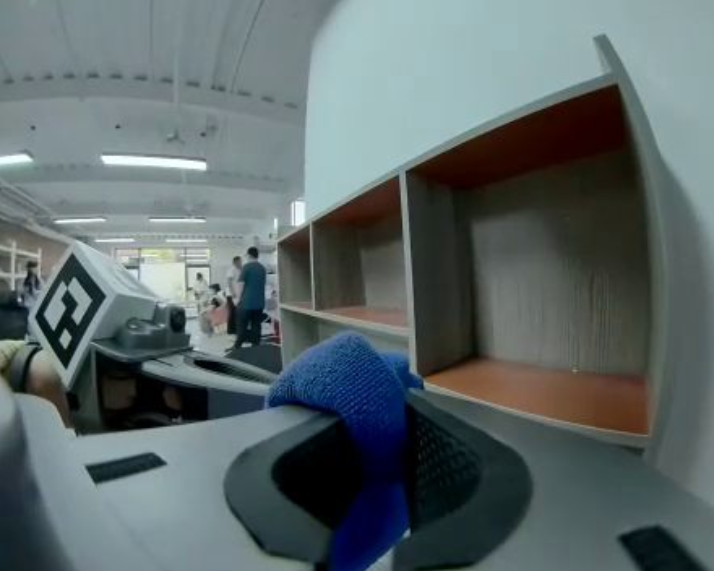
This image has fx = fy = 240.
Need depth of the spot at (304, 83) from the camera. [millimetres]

1850 millimetres

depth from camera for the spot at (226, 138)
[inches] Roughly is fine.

100 inches

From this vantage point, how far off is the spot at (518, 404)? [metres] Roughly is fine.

0.20 metres

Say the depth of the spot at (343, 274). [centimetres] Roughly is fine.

60 centimetres

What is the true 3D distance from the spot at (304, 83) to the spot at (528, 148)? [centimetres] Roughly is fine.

249 centimetres

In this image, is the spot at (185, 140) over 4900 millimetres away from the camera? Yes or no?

No

